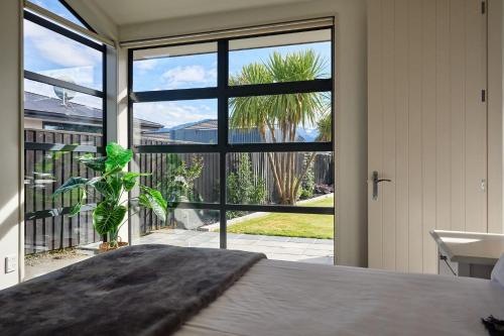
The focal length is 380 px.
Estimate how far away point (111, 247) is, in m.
3.352
